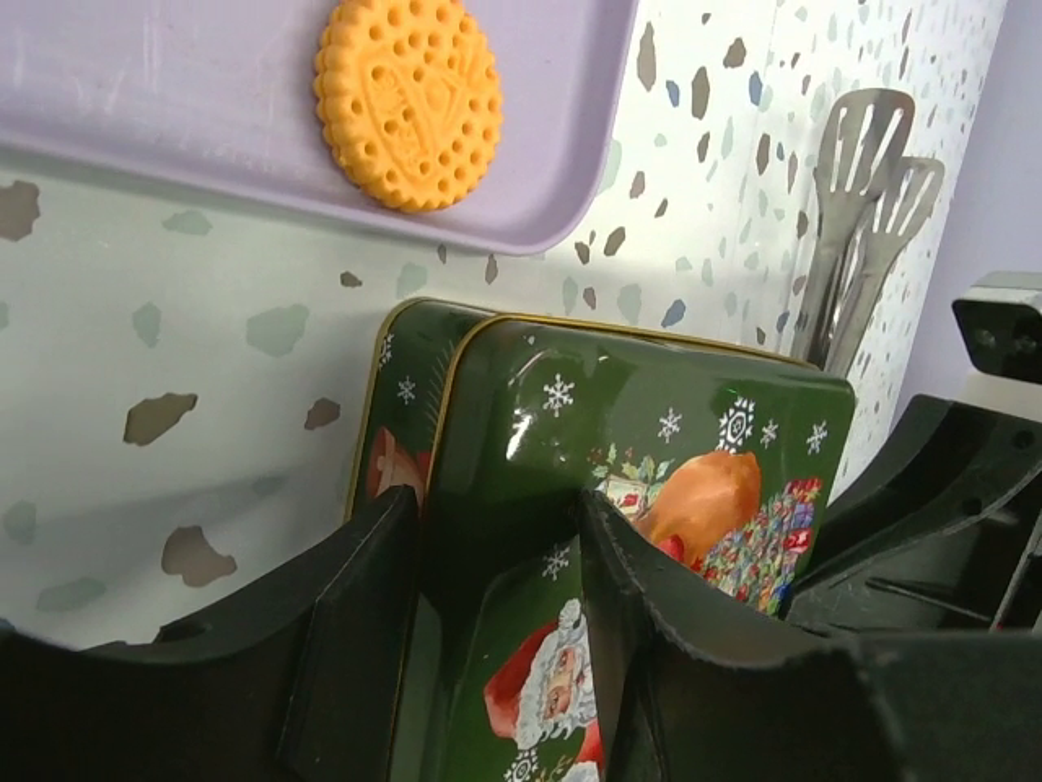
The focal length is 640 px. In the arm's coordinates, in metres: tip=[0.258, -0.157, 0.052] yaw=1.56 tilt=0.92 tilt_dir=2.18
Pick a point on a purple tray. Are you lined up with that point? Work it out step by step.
Purple tray: at (183, 90)
Where the gripper would land, going straight down: (496, 500)
Error right in the image: about -0.040 m
Error up in the image: about 0.086 m
Image right, in the arm's axes = (cos(yaw), sin(yaw)) = (cos(1.56), sin(1.56)) = (0.011, 1.000)
Image up, in the arm's axes = (-sin(yaw), cos(yaw)) = (-1.000, 0.011)
Move = error right * image right + error up * image up = -0.040 * (0.011, 1.000) + 0.086 * (-1.000, 0.011) = (-0.086, -0.039) m
New position = tip + move = (0.258, -0.157) + (-0.086, -0.039) = (0.172, -0.196) m
Distance to move = sqrt((-0.086)^2 + (-0.039)^2) = 0.094 m
Lined up (within 0.02 m)? 0.094 >= 0.02, so no
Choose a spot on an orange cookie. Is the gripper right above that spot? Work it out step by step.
Orange cookie: at (407, 85)
Where the gripper would land, going straight down: (496, 500)
Error right in the image: about 0.003 m
Error up in the image: about 0.089 m
Image right, in the arm's axes = (cos(yaw), sin(yaw)) = (cos(1.56), sin(1.56)) = (0.011, 1.000)
Image up, in the arm's axes = (-sin(yaw), cos(yaw)) = (-1.000, 0.011)
Move = error right * image right + error up * image up = 0.003 * (0.011, 1.000) + 0.089 * (-1.000, 0.011) = (-0.089, 0.004) m
New position = tip + move = (0.258, -0.157) + (-0.089, 0.004) = (0.169, -0.153) m
Distance to move = sqrt((-0.089)^2 + 0.004^2) = 0.089 m
Lined up (within 0.02 m)? 0.089 >= 0.02, so no
